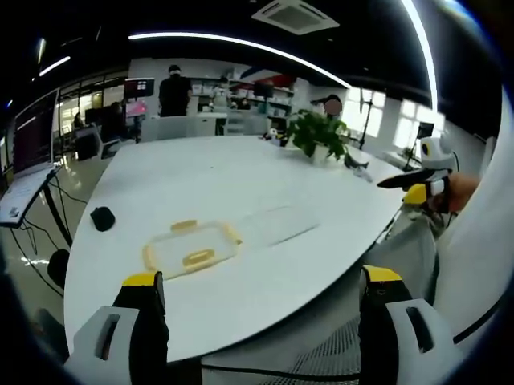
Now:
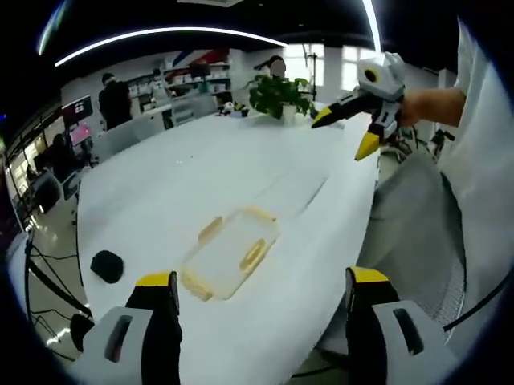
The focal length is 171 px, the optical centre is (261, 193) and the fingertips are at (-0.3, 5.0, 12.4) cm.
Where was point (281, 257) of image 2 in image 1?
[223, 273]
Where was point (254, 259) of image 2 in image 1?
[198, 262]
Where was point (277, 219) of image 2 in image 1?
[242, 242]
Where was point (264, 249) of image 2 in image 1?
[213, 260]
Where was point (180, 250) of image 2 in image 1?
[156, 231]
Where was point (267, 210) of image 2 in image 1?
[237, 232]
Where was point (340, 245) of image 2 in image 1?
[288, 288]
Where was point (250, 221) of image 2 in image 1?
[219, 235]
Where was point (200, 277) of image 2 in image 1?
[154, 255]
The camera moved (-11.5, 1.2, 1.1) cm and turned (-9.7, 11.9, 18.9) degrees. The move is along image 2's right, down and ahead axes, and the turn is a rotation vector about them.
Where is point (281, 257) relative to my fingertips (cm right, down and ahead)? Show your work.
Match in image 1: (223, 273)
Lens distortion: small
Corrected for the turn = (223, 273) rotated by (9.7, -11.9, -18.9) degrees = (212, 257)
Shift in x = 212 - 281 = -69 px
Pixels from centre = 212 - 261 = -49 px
Depth = (focal length · move right - pixels from centre · move ahead) / shift = (171 · (-11.5) - (-49) · 1.1) / (-69) = (-1966.5 - (-53.9)) / (-69) = -1912.6 / (-69) = 27.7 cm
Right of the camera ≈ 3.4 cm
Down from the camera ≈ 11.2 cm
Offset = (right, down, depth) - fingertips = (3.4, 11.2, 27.7) - (-0.3, 5.0, 12.4) = (3.7, 6.2, 15.3) cm
Is that point where the fingertips would close? no
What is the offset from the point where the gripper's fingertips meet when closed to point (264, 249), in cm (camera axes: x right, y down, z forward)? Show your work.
Match in image 1: (213, 260)
Lens distortion: small
Corrected for the turn = (213, 260) rotated by (9.7, -11.9, -18.9) degrees = (197, 250)
Shift in x = 197 - 264 = -67 px
Pixels from centre = 197 - 261 = -64 px
Depth = (focal length · move right - pixels from centre · move ahead) / shift = (171 · (-11.5) - (-64) · 1.1) / (-67) = (-1966.5 - (-70.4)) / (-67) = -1896.1 / (-67) = 28.3 cm
Right of the camera ≈ 0.5 cm
Down from the camera ≈ 9.8 cm
Offset = (right, down, depth) - fingertips = (0.5, 9.8, 28.3) - (-0.3, 5.0, 12.4) = (0.8, 4.8, 15.9) cm
Is that point where the fingertips would close? no
